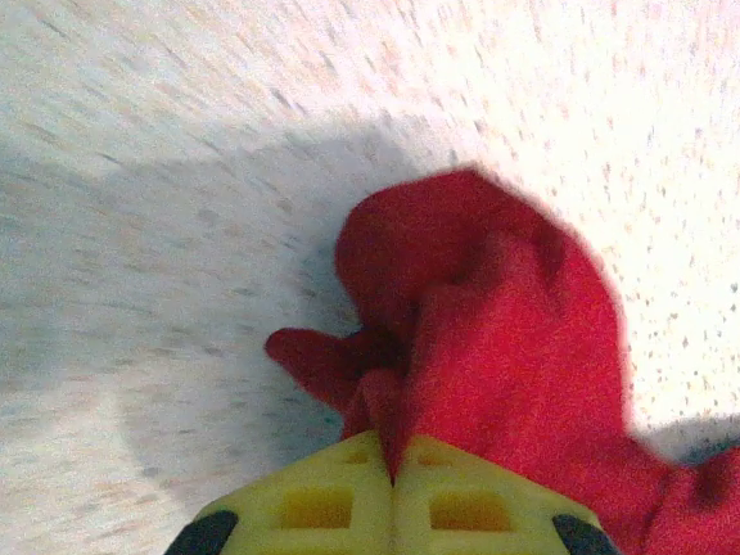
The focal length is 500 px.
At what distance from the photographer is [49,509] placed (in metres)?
0.131

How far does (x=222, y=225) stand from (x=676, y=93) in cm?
20.0

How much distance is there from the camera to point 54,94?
5.67 inches

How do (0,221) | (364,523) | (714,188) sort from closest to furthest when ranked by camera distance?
1. (364,523)
2. (0,221)
3. (714,188)

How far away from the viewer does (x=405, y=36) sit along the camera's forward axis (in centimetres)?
17.9

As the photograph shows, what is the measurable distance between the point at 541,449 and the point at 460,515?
0.103 m

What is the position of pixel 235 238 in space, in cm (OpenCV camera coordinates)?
(-4.1, -1.2, 15.3)

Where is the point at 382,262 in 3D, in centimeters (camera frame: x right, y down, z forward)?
(0.4, -0.4, 14.2)

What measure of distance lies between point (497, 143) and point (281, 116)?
0.259 feet

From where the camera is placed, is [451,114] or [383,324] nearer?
[383,324]

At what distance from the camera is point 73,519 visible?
132mm

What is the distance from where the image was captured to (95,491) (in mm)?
134

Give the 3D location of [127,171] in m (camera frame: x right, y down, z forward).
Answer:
(-0.070, -0.031, 0.147)

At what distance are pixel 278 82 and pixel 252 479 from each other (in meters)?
0.123

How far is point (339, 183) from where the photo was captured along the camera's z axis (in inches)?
6.48

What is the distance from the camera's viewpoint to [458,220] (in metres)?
0.148

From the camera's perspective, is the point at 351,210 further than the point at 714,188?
No

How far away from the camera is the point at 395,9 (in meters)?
0.179

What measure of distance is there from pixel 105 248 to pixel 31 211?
0.021 meters

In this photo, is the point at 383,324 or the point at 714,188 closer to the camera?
the point at 383,324

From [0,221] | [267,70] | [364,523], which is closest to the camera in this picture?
[364,523]

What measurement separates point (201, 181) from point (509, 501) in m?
0.126

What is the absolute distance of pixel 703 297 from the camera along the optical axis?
0.203 meters
